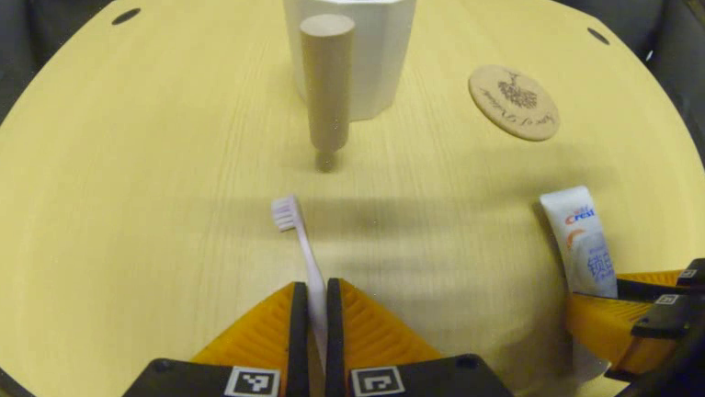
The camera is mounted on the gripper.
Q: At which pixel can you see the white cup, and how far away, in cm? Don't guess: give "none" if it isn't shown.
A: (364,36), 14 centimeters
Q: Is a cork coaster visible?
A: Yes
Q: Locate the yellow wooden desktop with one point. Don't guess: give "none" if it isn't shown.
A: (116,196)
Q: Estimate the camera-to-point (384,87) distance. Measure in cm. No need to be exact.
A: 19
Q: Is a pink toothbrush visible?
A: Yes
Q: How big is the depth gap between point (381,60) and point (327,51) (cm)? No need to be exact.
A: 6
